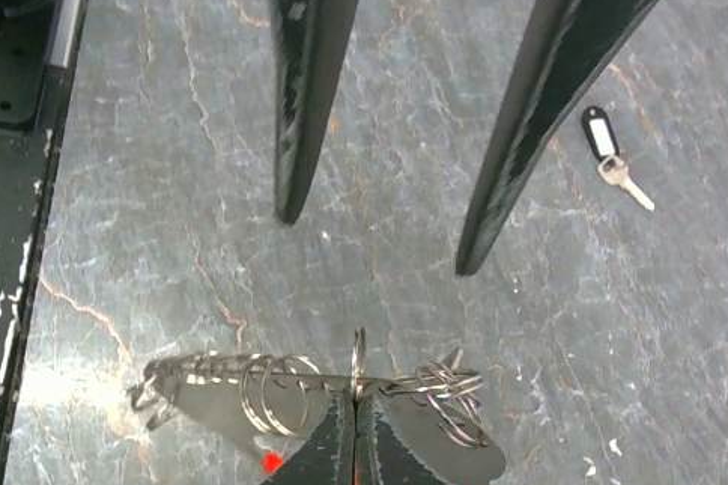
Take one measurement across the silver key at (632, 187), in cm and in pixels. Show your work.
Physical size ≈ 5.3 cm
Edges: (604, 159), (653, 208)
Size in pixels = √((653 − 604)² + (208 − 159)²) = 69 px
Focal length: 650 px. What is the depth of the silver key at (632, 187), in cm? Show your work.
Distance = focal length × physical size ÷ size in pixels = 650 × 5.3 ÷ 69 = 49.9 cm
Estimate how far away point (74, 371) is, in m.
0.341
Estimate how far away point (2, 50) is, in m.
0.382
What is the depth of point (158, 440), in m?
0.341
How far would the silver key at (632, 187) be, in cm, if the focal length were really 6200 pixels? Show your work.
Distance = focal length × physical size ÷ size in pixels = 6200 × 5.3 ÷ 69 = 476.2 cm
